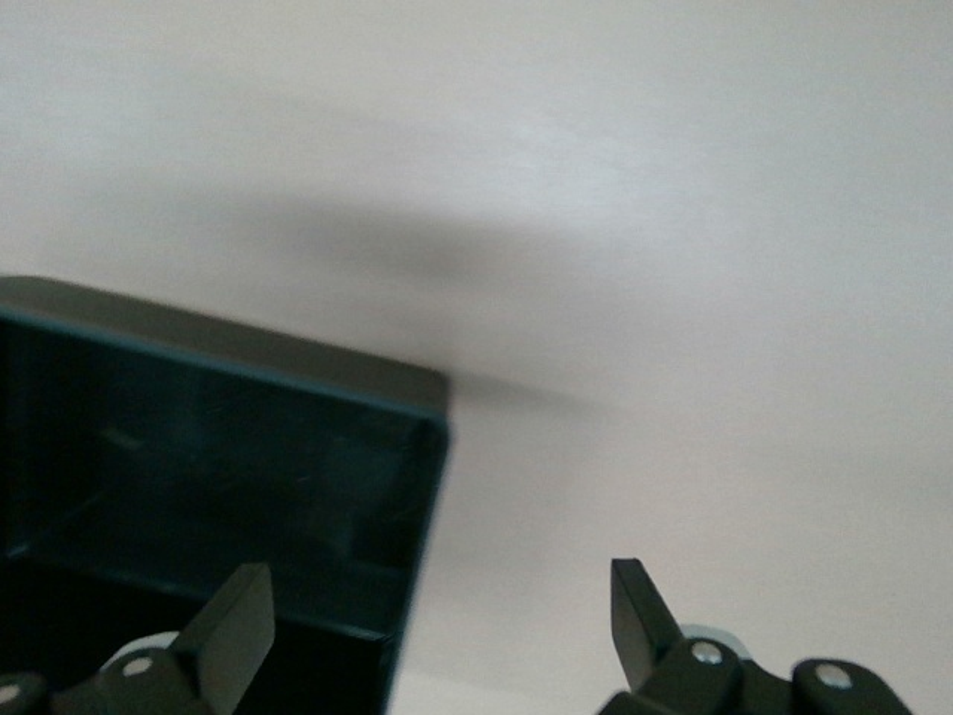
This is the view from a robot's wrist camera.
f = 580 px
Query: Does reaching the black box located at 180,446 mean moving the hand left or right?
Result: left
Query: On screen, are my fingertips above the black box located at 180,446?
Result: no
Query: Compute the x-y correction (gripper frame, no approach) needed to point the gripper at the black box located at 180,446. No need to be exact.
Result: left: 20cm, down: 3cm
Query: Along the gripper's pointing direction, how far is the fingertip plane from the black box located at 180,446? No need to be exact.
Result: 25cm
